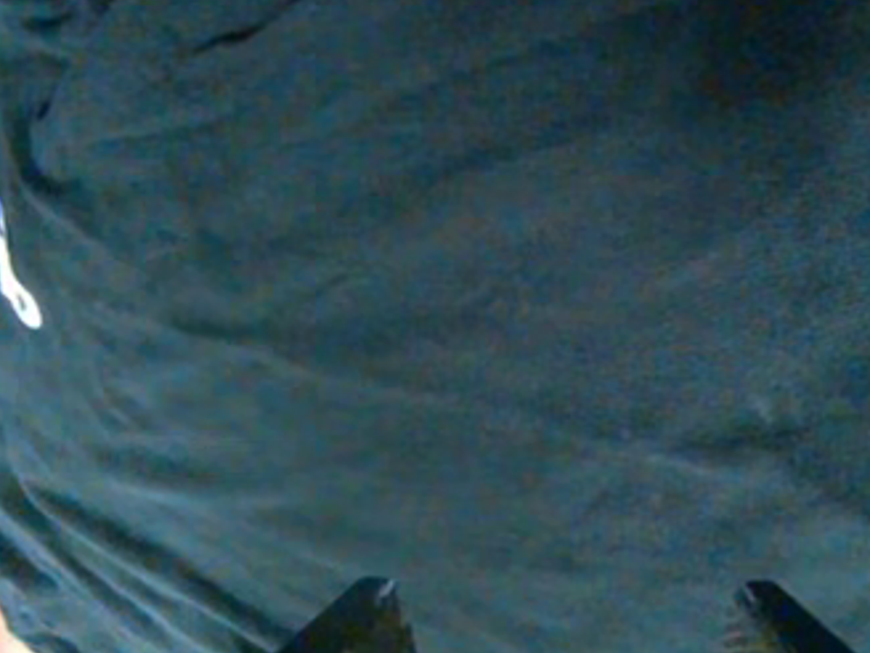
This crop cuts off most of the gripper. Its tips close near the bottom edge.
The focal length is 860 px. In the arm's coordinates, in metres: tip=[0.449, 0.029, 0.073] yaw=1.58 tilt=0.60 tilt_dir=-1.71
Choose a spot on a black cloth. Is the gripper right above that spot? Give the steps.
Black cloth: at (685, 221)
Where the gripper would land: (810, 378)
Offset right in the image ≈ -0.027 m
Offset up in the image ≈ 0.026 m
Image right, in the arm's axes = (cos(yaw), sin(yaw)) = (cos(1.58), sin(1.58)) = (-0.009, 1.000)
Image up, in the arm's axes = (-sin(yaw), cos(yaw)) = (-1.000, -0.009)
Move = offset right × image right + offset up × image up = -0.027 × (-0.009, 1.000) + 0.026 × (-1.000, -0.009) = (-0.026, -0.027) m
Target = tip + move = (0.449, 0.029) + (-0.026, -0.027) = (0.423, 0.002) m
Distance to move = √((-0.026)² + (-0.027)²) = 0.037 m
Lined up (within 0.02 m)? 0.037 ≥ 0.02, so no
